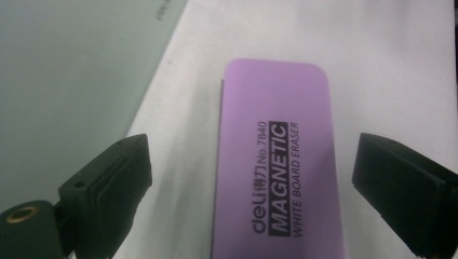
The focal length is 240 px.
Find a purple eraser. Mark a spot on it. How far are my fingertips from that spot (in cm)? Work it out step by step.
Where the fingertips would meet: at (249, 145), depth ≈ 11.4 cm
Purple eraser: at (277, 209), depth ≈ 9.2 cm
Forward = object depth - fingertip depth = 9.2 - 11.4 = -2.2 cm
Right of the fingertips ≈ 0.9 cm
Down from the fingertips ≈ 2.4 cm
Total distance = √(forward² + right² + down²) = √((-2.2)² + 0.9² + 2.4²) = 3.4 cm
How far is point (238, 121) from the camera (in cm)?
10.3
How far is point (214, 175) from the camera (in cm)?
12.3
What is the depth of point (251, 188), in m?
0.09
